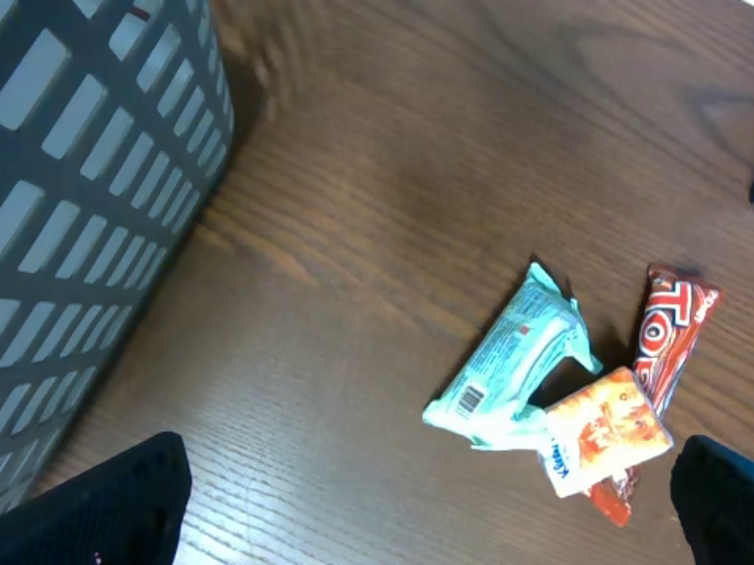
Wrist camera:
> If the gripper were to line up with the packet at (538, 335), would it shift left or right?
right
> Teleop check — nudging the hand 300 mm forward, would it still be short of the packet at (538, 335)?
no
